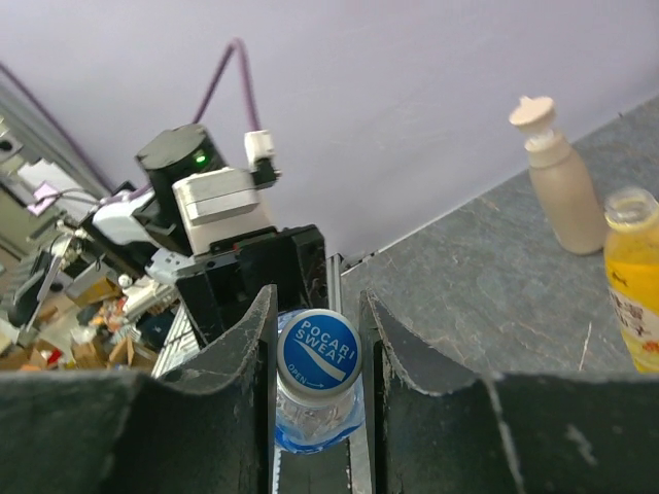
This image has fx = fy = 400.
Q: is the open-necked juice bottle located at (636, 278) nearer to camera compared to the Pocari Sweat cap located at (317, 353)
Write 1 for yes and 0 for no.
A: 0
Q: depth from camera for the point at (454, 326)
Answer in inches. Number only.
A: 22.4
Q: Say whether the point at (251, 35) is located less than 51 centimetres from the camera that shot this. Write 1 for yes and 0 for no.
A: 0
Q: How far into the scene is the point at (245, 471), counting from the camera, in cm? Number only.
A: 7.1
